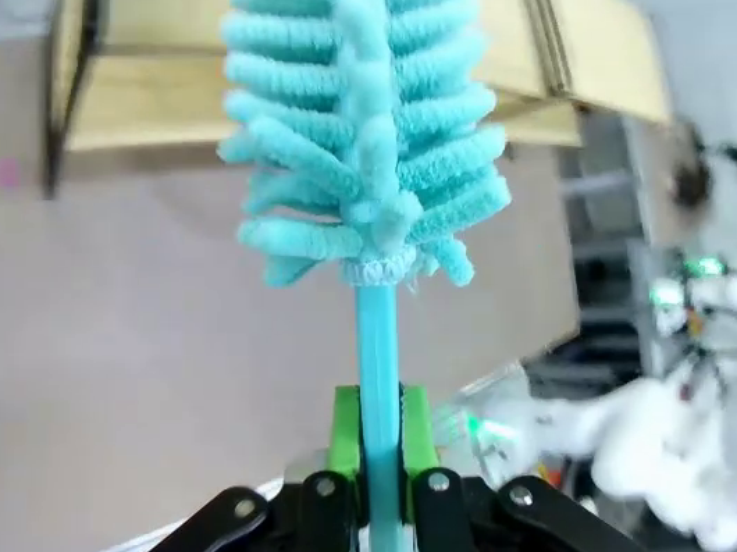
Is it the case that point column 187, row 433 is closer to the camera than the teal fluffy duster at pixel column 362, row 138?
Nope
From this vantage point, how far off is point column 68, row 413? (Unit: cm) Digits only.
46.7
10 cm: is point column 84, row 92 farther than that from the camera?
Yep
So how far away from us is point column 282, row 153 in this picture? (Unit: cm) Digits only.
10.1
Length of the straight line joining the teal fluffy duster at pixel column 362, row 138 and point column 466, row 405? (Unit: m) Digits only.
1.022
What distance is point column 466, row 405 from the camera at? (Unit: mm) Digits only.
1052
